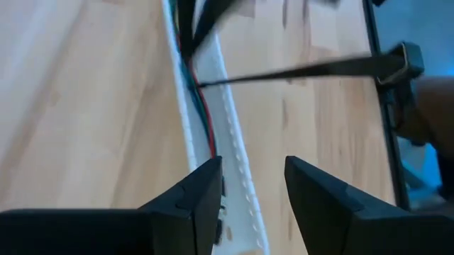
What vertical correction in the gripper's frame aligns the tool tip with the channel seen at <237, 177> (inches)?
You'd move 2.9in down.
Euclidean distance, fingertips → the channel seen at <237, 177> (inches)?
Something like 5.3in.
